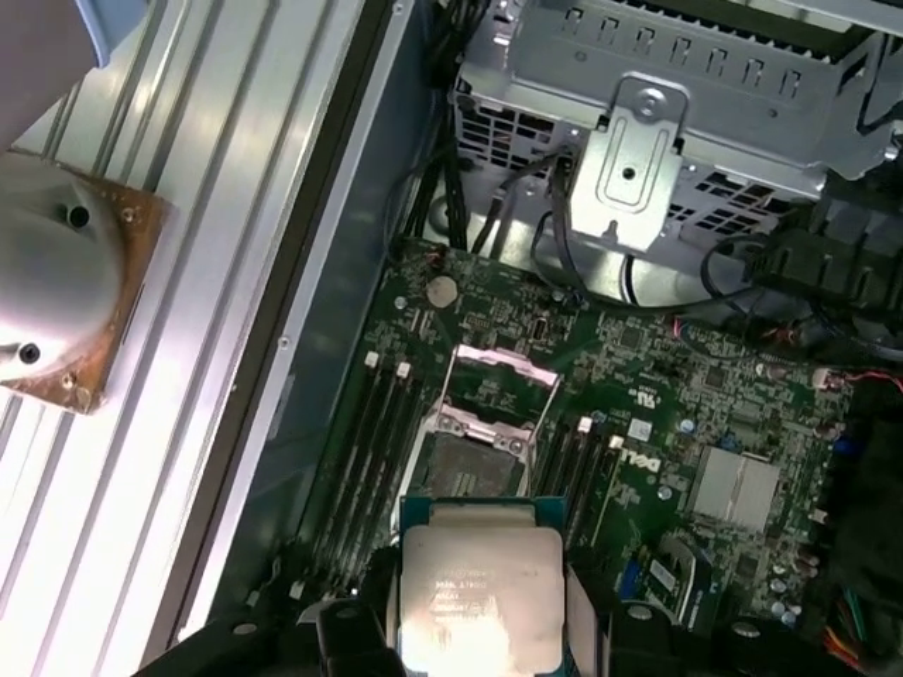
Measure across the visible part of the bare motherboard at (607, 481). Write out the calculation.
Physical size ≈ 30.3 cm
Edge pixels: (339, 402), (807, 540)
Size in pixels = √((807 − 339)² + (540 − 402)²) = 488 px
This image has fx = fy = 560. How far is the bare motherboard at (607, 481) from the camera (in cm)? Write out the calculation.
Distance = focal length × physical size / size in pixels = 560 × 30.3 / 488 = 34.8 cm
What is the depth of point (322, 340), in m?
0.283
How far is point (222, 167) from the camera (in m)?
0.395
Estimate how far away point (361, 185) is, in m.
0.261
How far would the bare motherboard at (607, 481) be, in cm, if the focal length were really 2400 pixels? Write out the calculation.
Distance = focal length × physical size / size in pixels = 2400 × 30.3 / 488 = 149.0 cm
